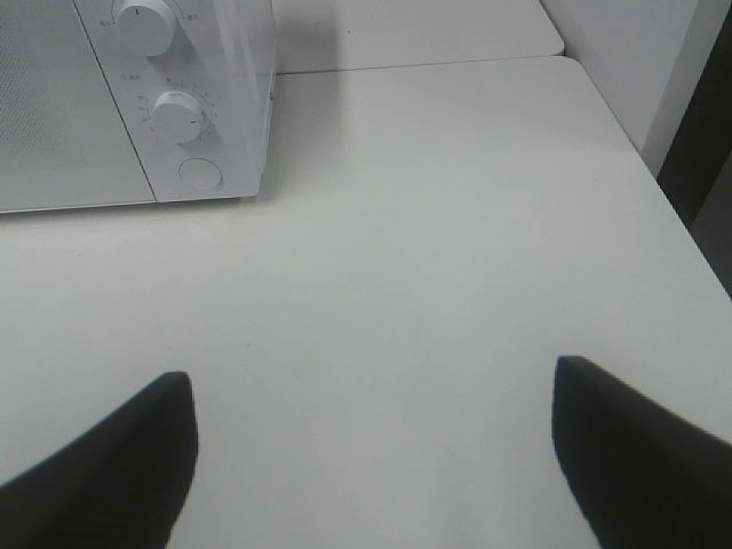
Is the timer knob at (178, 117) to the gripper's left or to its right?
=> left
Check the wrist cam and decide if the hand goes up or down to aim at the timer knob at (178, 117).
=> up
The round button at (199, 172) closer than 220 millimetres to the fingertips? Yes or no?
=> no
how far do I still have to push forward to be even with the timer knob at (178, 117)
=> around 355 millimetres
